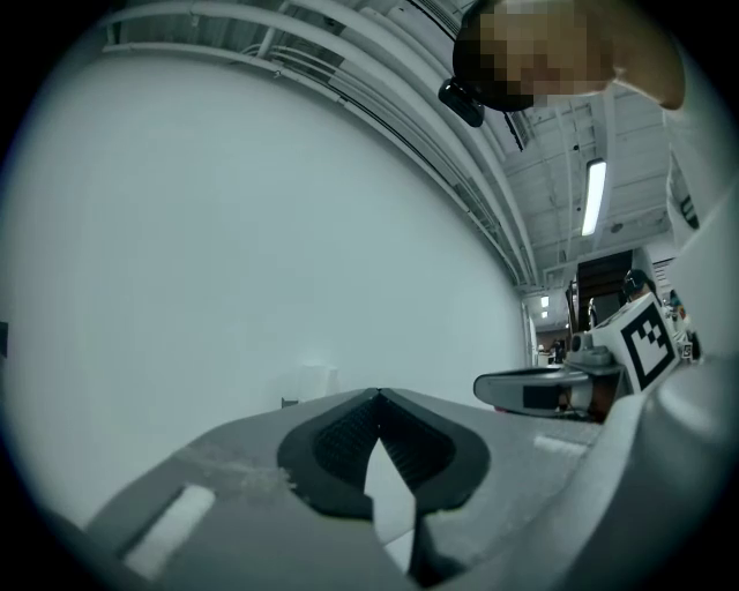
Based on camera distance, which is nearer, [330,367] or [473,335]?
[330,367]

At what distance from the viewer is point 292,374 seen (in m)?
0.406

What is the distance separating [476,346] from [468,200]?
131.6cm

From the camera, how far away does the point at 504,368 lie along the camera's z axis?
4.986ft

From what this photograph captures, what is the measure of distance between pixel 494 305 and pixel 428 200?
1.241m

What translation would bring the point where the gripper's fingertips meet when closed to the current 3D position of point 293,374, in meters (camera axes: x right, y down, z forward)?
(-0.207, 0.147, 0.298)

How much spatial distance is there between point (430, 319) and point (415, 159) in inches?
42.18

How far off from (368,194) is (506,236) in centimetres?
173.2

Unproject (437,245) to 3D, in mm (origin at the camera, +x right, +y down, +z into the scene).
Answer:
(405, -319, 1008)

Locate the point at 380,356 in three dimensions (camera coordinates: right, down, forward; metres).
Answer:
(0.033, 0.206, 0.588)

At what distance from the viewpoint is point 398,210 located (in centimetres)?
84.0

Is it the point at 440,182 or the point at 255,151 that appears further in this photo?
the point at 440,182

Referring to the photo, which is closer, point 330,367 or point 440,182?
point 330,367

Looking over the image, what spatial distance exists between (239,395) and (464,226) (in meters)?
1.868

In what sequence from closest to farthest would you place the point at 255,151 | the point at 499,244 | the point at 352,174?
the point at 255,151 → the point at 352,174 → the point at 499,244

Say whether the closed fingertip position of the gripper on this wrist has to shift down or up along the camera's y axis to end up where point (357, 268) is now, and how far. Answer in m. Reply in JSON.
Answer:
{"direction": "up", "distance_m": 0.154}

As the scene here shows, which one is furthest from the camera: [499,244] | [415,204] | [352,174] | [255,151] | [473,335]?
[499,244]

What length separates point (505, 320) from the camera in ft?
5.844

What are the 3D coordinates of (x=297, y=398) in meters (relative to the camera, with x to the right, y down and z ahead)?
(-0.191, 0.265, 0.397)

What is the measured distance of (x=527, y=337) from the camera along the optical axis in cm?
279.0

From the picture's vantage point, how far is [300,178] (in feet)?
1.733

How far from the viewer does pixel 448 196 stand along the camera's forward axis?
139.5 centimetres

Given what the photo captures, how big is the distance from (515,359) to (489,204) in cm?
207.8

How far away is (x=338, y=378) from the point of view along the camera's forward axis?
0.482m

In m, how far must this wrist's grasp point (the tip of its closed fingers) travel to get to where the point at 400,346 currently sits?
0.569

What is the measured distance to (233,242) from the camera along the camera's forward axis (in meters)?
0.375

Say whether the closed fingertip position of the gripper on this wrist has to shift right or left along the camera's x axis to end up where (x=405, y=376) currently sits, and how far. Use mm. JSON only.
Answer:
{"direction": "right", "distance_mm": 129}
